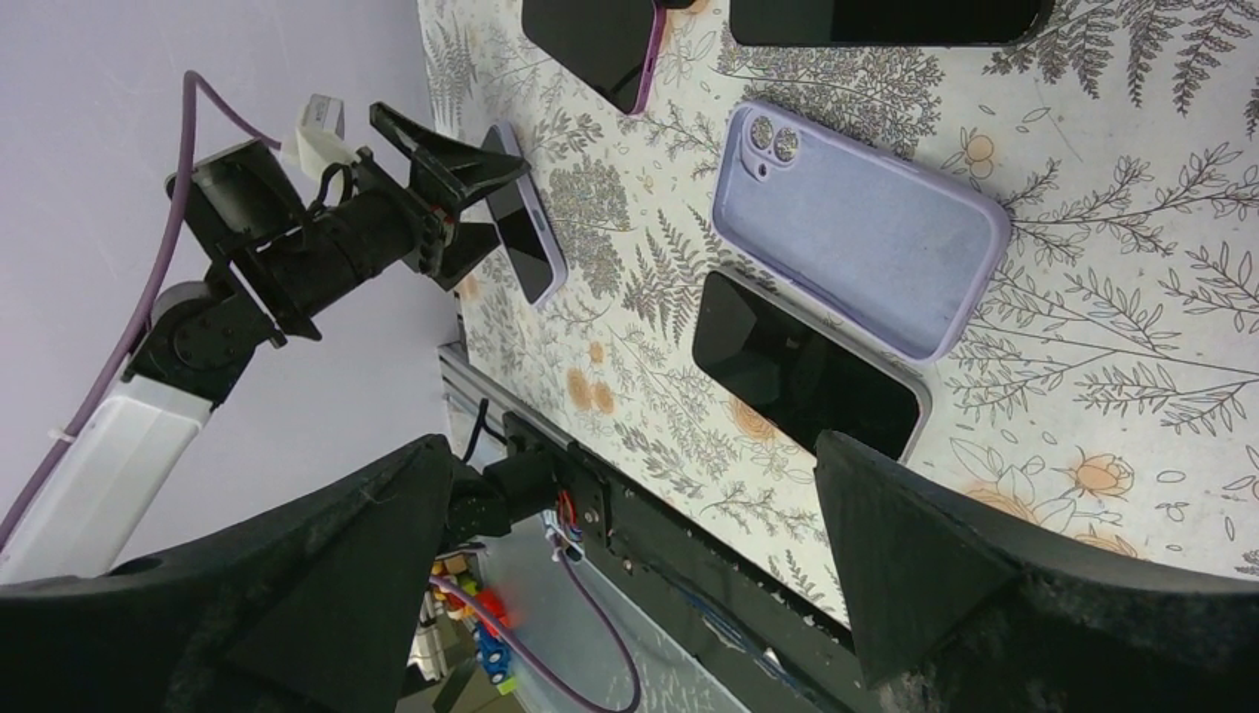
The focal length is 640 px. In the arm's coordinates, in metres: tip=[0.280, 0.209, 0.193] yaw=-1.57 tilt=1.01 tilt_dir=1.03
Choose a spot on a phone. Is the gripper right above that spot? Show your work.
Phone: at (811, 379)
Spot straight below the gripper: (1020, 292)
Offset right in the image ≈ -0.089 m
Offset up in the image ≈ -0.070 m
Image right, in the arm's axes = (cos(yaw), sin(yaw)) = (cos(-1.57), sin(-1.57)) = (0.001, -1.000)
Image up, in the arm's axes = (-sin(yaw), cos(yaw)) = (1.000, 0.001)
Move = offset right × image right + offset up × image up = -0.089 × (0.001, -1.000) + (-0.070) × (1.000, 0.001) = (-0.070, 0.089) m
Goal = tip + move = (0.280, 0.209) + (-0.070, 0.089) = (0.210, 0.298) m
Distance to move = √((-0.070)² + 0.089²) = 0.113 m
Lined up (within 0.02 m)? 0.113 ≥ 0.02, so no
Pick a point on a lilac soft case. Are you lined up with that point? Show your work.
Lilac soft case: at (885, 238)
Spot straight below the gripper: (1020, 292)
Offset right in the image ≈ -0.060 m
Offset up in the image ≈ 0.011 m
Image right, in the arm's axes = (cos(yaw), sin(yaw)) = (cos(-1.57), sin(-1.57)) = (0.001, -1.000)
Image up, in the arm's axes = (-sin(yaw), cos(yaw)) = (1.000, 0.001)
Move = offset right × image right + offset up × image up = -0.060 × (0.001, -1.000) + 0.011 × (1.000, 0.001) = (0.011, 0.060) m
Goal = tip + move = (0.280, 0.209) + (0.011, 0.060) = (0.291, 0.269) m
Distance to move = √(0.011² + 0.060²) = 0.061 m
Lined up (within 0.02 m)? 0.061 ≥ 0.02, so no
